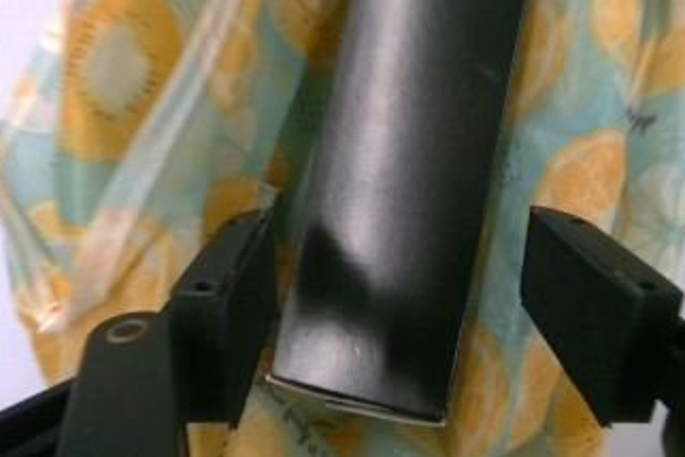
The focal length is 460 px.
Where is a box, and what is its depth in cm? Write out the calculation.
Pixel: (401, 173)
Edge pixels: (316, 162), (487, 195)
Apparent span = √((487 − 316)² + (195 − 162)²) = 174 px
Real span ≈ 4.1 cm
Distance from the camera = focal length × real span ÷ apparent span = 460 × 4.1 ÷ 174 = 10.8 cm
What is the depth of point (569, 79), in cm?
13.7
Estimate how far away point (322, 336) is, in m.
0.10
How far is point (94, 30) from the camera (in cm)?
10.9
